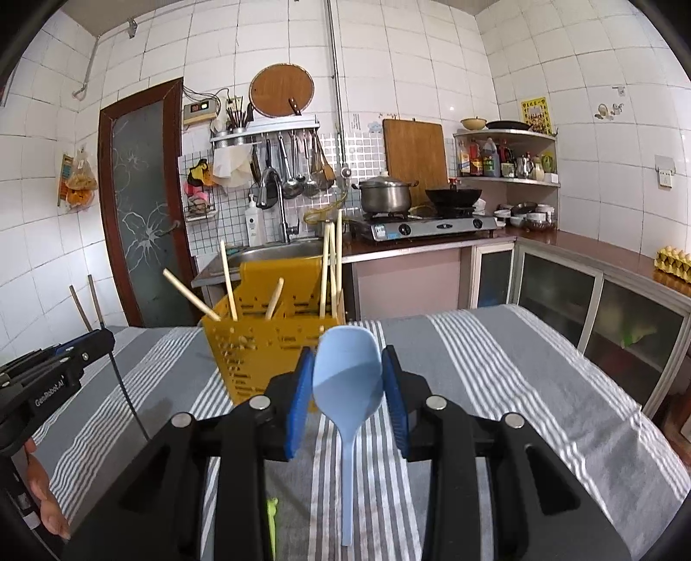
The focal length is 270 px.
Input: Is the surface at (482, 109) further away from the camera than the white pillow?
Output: This photo doesn't show any white pillow.
Input: From this vantage point, how far off is the blue spoon?
Output: I'd estimate 4.5 inches.
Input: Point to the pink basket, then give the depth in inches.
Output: This image doesn't seem to have a pink basket in it.
